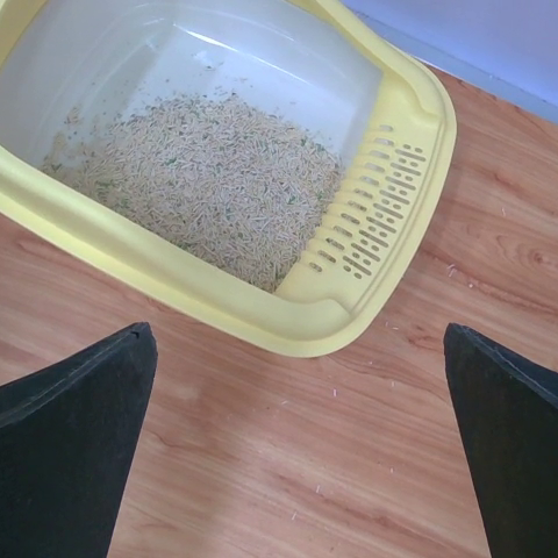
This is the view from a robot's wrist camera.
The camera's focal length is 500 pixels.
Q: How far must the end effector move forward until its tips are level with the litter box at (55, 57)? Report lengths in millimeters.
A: About 343 mm, forward only.
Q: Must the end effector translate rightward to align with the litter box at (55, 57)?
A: No.
